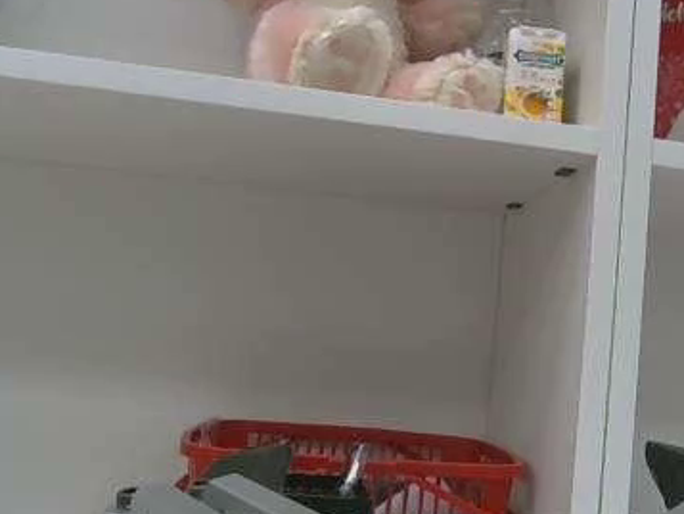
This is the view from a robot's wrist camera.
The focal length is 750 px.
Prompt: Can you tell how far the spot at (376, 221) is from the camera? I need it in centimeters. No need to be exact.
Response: 68 cm

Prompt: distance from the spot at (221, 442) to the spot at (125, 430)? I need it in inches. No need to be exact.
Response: 3 in

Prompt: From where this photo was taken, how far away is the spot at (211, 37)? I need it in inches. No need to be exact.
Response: 27 in

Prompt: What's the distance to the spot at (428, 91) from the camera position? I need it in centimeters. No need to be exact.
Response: 50 cm

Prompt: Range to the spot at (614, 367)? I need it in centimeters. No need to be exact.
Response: 44 cm

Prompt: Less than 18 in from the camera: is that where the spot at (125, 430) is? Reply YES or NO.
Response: NO

